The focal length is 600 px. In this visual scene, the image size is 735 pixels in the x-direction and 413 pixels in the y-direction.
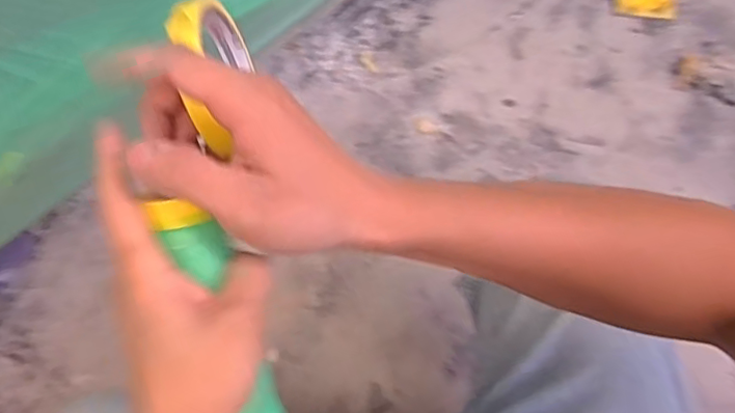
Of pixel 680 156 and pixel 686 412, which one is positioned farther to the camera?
pixel 680 156

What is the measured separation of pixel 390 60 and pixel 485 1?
0.216 metres

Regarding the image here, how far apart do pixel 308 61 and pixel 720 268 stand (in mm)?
808

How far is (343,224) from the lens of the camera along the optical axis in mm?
295

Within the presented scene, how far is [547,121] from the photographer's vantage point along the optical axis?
1.058m

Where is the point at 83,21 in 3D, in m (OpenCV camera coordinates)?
(-0.227, -0.148, 0.455)

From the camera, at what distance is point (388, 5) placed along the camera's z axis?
109.0 centimetres

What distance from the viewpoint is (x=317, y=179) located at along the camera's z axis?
0.286 meters

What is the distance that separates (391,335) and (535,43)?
579 mm

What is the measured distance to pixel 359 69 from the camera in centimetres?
104.5

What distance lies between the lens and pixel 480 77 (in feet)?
3.482

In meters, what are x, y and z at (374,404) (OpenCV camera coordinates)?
(0.005, 0.279, 0.869)

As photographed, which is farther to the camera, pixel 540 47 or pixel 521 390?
pixel 540 47

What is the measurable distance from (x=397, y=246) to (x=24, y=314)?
2.527 ft

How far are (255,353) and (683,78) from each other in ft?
3.451

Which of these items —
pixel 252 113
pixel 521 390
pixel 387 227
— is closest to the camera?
pixel 252 113

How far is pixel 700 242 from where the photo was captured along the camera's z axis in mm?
339

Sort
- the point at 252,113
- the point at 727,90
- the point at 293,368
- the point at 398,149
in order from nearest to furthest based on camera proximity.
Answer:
1. the point at 252,113
2. the point at 293,368
3. the point at 398,149
4. the point at 727,90

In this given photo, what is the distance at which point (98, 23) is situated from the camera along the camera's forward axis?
1.538ft

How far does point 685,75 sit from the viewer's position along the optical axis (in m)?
1.104

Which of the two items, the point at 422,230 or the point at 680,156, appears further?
the point at 680,156

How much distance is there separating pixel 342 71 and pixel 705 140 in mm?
609

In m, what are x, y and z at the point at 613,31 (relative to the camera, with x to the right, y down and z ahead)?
(0.428, -0.311, 1.117)
